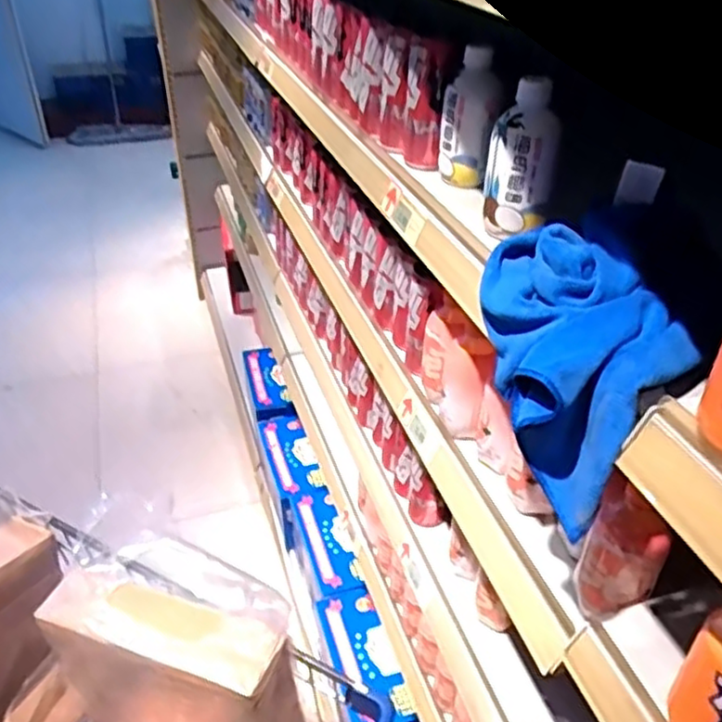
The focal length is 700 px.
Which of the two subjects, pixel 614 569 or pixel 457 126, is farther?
pixel 457 126

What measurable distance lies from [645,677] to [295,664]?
391mm

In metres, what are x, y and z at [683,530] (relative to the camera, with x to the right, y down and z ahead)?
(0.189, 0.099, 0.408)

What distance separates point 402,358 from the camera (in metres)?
0.93

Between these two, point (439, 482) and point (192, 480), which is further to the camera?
point (192, 480)

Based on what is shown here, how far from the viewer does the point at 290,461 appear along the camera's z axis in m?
1.73

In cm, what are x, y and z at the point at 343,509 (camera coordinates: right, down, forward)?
(-3.5, 30.3, 142.1)

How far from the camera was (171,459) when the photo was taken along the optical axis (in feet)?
6.28

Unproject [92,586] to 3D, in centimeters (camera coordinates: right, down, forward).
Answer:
(-29.7, 25.0, 77.1)

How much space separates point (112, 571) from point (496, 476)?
45.5 centimetres

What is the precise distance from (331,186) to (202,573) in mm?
633

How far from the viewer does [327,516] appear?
1564 millimetres

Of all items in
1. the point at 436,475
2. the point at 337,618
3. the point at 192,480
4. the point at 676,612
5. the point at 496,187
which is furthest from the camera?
the point at 192,480

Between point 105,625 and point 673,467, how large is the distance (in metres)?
0.59

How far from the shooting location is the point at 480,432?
2.479 feet

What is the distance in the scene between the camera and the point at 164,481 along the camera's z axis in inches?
73.47

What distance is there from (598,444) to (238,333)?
2158 millimetres

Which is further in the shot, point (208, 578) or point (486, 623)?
point (486, 623)

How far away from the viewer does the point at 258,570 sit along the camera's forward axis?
6.561ft

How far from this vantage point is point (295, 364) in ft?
5.75

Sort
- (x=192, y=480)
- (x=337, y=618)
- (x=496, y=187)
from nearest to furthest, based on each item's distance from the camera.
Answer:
(x=496, y=187), (x=337, y=618), (x=192, y=480)

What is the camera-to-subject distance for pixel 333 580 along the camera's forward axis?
1443 mm

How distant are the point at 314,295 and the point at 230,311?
48.11 inches
